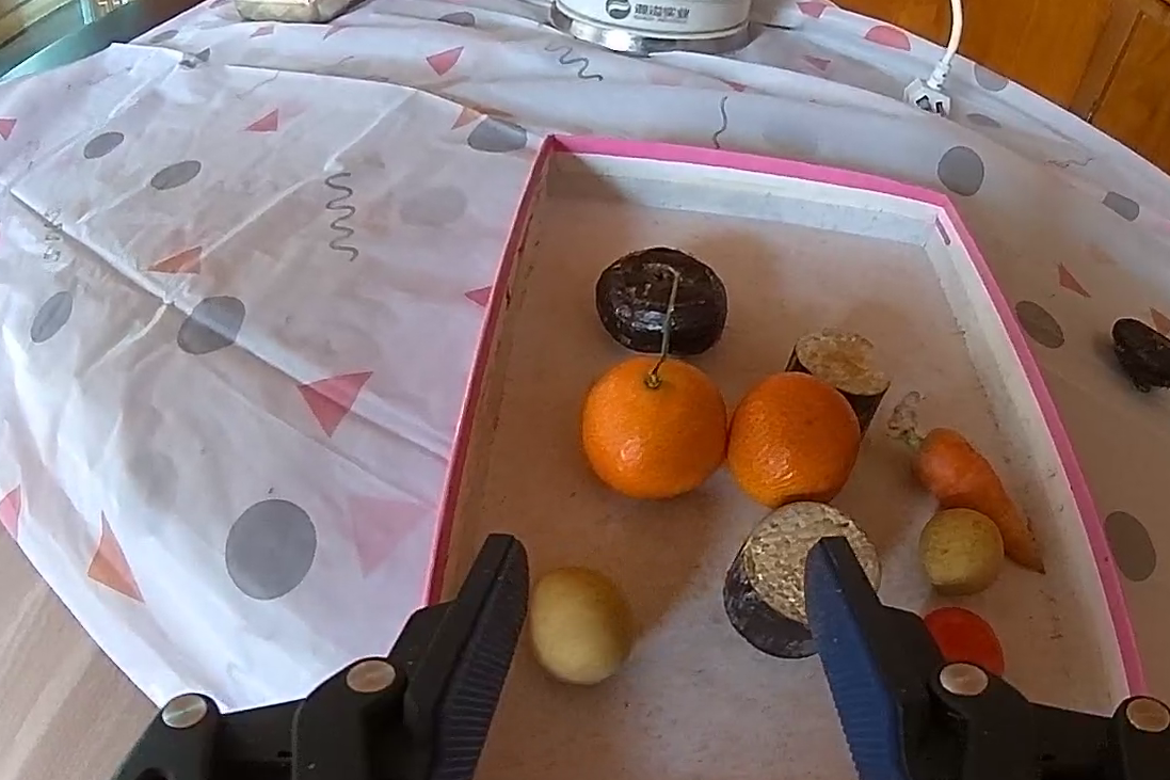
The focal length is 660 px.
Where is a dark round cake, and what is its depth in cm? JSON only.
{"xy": [661, 298], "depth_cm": 21.3}
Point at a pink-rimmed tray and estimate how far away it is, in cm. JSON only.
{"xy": [935, 327], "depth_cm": 25.9}
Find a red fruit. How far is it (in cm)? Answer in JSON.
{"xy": [963, 637], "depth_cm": 14.9}
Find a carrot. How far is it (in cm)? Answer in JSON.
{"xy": [974, 482], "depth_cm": 18.9}
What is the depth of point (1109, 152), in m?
0.431
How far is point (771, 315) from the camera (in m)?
0.248
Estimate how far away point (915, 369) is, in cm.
24.1
